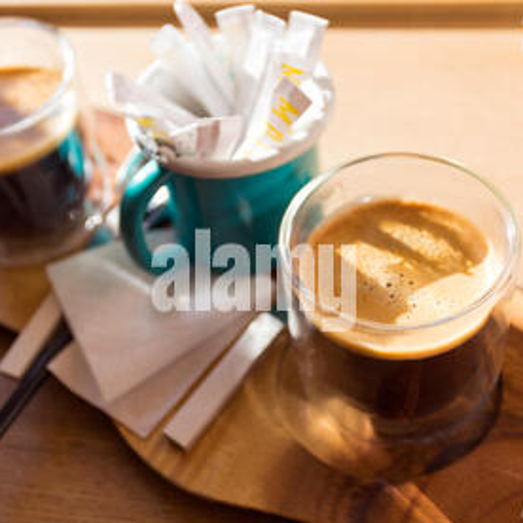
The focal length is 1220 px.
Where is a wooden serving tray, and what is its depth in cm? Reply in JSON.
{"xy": [440, 514], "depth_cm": 41.1}
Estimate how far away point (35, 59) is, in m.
0.517
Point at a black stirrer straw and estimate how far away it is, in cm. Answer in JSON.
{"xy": [25, 389], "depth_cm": 46.1}
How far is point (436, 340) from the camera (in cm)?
40.3
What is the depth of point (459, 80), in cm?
55.4
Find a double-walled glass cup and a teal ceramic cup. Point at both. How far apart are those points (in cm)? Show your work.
Double-walled glass cup: at (395, 362), depth ≈ 41.0 cm
Teal ceramic cup: at (215, 196), depth ≈ 45.1 cm
Gap across the image ≈ 8.6 cm
Depth gap = 45.1 − 41.0 = 4.1 cm
Straight-line distance = √(gap across the image² + depth gap²) = √(8.6² + 4.1²) = 9.5 cm
